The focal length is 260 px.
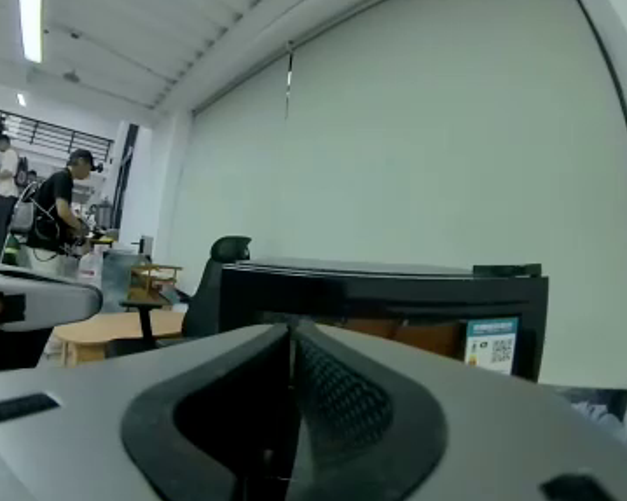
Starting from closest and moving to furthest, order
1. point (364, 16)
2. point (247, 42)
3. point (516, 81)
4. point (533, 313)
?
1. point (533, 313)
2. point (516, 81)
3. point (364, 16)
4. point (247, 42)

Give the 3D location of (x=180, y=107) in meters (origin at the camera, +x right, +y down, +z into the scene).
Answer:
(-1.645, -1.710, 2.674)

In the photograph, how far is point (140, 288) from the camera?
2.419m

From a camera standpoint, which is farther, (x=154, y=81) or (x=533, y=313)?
(x=154, y=81)

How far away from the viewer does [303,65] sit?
1.554 metres

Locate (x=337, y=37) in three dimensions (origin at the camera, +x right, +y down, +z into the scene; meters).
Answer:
(0.178, -1.363, 1.348)

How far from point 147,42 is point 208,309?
2.665m

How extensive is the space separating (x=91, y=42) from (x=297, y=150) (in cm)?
269.4

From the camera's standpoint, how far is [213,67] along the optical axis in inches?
79.02

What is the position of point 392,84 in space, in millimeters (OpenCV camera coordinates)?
(415, -827, 1138)

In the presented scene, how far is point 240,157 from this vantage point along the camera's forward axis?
1.998 m

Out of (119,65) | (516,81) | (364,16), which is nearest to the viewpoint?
(516,81)

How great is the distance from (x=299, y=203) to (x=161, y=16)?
2.155 meters

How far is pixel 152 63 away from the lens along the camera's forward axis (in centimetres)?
218.8

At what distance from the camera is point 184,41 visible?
1.891 metres

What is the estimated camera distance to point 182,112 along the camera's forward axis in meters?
2.728

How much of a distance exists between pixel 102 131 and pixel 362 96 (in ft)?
26.095

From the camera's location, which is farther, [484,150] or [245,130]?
[245,130]

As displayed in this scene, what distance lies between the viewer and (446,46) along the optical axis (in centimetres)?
93.6

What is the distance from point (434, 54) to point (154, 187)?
330.0cm

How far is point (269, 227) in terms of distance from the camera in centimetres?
172.3

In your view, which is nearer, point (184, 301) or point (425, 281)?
point (425, 281)

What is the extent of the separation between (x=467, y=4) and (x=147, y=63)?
3.147m
